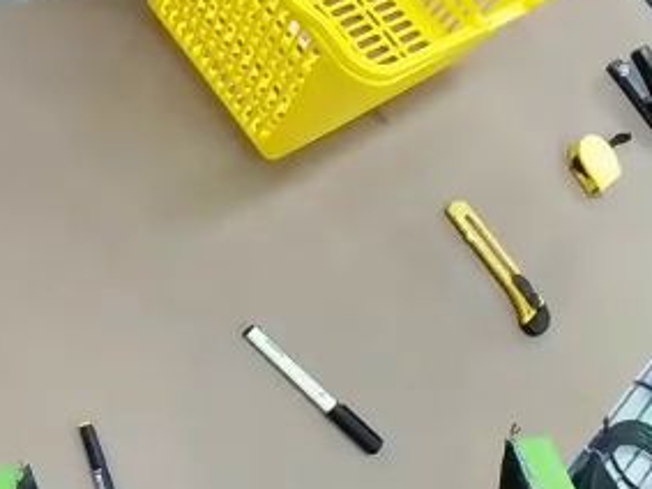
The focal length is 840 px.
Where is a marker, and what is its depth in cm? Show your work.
Pixel: (300, 379)
Opposite edges: (247, 328), (379, 450)
Span in the image = √((379 - 247)² + (450 - 328)²) = 180 px
Physical span ≈ 13.8 cm
Depth = focal length × physical span / span in the image = 840 × 13.8 / 180 = 64.4 cm
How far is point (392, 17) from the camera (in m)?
0.823
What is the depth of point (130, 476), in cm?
54.7
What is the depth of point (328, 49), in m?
0.519
